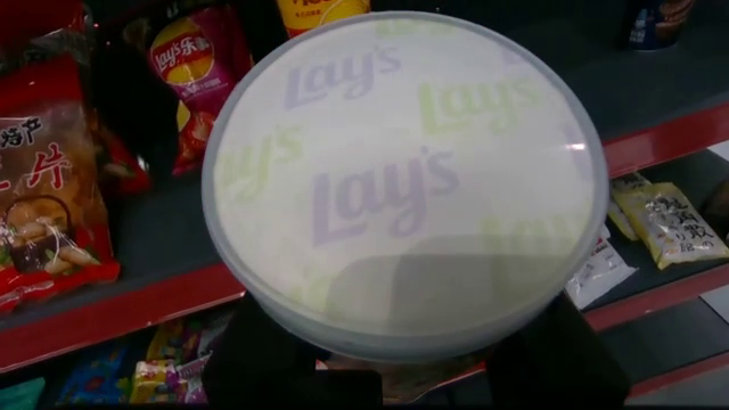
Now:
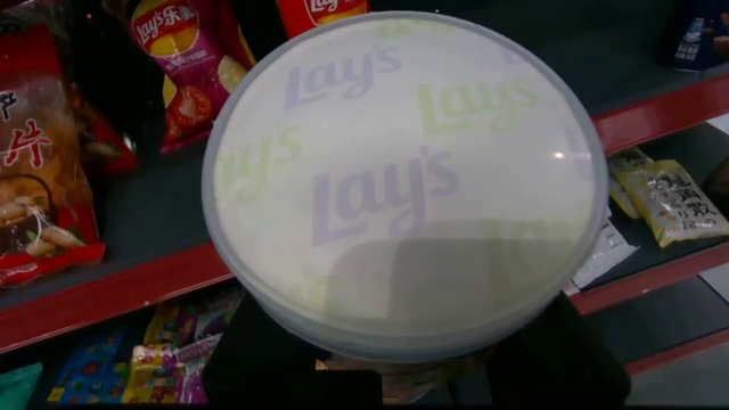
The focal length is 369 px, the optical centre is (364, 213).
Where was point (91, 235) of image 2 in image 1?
[106, 254]
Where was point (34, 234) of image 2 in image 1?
[53, 252]
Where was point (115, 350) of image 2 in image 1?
[118, 365]
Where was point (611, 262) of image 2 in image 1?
[610, 283]
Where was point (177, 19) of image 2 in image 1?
[193, 50]
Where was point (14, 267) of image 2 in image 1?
[31, 284]
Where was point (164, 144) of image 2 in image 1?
[176, 165]
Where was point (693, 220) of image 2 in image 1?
[690, 242]
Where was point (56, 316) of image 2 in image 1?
[70, 332]
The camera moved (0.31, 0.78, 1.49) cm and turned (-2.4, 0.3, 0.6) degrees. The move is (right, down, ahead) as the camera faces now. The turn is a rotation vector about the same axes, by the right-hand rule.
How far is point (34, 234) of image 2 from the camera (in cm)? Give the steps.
Match in image 1: (53, 252)
Lens distortion: small
Without the rotation = (53, 252) rotated by (2.4, -0.3, -0.6) degrees = (51, 240)
Disparity in x = 51 - 34 = 17 px
Pixels from centre = 51 - 364 = -313 px
Depth = (focal length * move right - pixels from centre * move ahead) / disparity = (369 * 0.31 - (-313) * 1.49) / 17 = (114.39 - (-466.37)) / 17 = 580.76 / 17 = 34.2 cm
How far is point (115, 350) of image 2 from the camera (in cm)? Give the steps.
Match in image 1: (118, 365)
Lens distortion: small
Without the rotation = (118, 365) rotated by (2.4, -0.3, -0.6) degrees = (121, 350)
Disparity in x = 121 - 115 = 6 px, too small to triangulate
Depth ≈ 76.0 cm
